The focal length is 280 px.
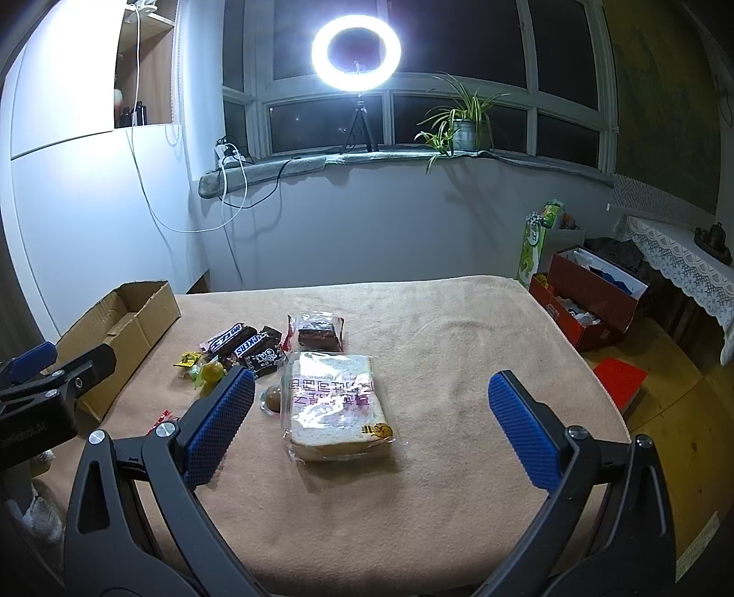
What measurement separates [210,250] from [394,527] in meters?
0.943

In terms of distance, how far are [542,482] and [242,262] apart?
37.60 inches

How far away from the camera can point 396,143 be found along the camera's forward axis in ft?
4.481

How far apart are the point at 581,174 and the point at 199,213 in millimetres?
1314

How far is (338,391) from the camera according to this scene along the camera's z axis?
0.750ft

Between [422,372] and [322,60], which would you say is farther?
[322,60]

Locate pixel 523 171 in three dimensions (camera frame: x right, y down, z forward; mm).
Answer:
(483, -377, 739)

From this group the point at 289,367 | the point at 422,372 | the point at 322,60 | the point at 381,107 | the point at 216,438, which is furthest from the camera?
the point at 381,107

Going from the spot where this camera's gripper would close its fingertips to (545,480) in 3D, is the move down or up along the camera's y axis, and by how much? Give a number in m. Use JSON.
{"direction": "down", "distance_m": 0.018}

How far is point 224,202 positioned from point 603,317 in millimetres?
1152

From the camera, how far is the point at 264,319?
0.386 m

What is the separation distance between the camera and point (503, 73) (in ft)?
3.682

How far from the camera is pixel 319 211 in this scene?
0.801 m

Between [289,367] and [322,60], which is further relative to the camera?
[322,60]

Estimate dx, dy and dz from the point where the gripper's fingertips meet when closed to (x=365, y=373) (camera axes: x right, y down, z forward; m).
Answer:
(-0.005, 0.041, 0.127)

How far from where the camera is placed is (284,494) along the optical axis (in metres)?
0.173

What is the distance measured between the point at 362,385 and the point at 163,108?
3.171ft

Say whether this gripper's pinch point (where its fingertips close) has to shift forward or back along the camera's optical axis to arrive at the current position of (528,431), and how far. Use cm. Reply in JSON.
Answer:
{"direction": "back", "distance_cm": 5.7}

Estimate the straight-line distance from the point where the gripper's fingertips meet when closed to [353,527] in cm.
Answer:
13.7

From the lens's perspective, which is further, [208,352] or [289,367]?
[208,352]

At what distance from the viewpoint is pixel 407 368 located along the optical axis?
0.976 ft

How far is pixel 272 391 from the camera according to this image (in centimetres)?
25.7

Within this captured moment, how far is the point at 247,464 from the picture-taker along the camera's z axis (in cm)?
19.4

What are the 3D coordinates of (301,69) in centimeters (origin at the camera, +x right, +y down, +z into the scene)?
(-36.5, -117.3, 112.3)

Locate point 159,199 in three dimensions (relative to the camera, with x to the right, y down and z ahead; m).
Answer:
(-0.577, -0.251, 0.586)

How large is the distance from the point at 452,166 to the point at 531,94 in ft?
3.725

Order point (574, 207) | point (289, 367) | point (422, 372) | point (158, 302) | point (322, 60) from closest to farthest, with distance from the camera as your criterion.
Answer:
point (289, 367) → point (422, 372) → point (158, 302) → point (322, 60) → point (574, 207)
